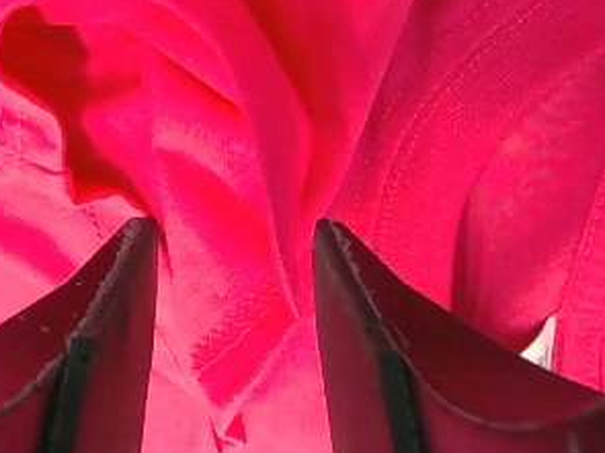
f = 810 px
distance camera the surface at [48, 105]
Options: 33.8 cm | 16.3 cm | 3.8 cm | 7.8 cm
16.3 cm
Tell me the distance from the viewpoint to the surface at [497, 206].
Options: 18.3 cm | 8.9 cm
18.3 cm
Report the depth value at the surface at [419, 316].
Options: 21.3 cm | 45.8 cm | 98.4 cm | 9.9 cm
9.9 cm
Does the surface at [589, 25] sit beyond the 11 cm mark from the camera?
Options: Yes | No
Yes
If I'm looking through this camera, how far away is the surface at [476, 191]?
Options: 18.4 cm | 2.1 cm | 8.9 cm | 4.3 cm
18.4 cm
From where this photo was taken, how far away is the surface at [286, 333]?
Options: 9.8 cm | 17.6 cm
17.6 cm
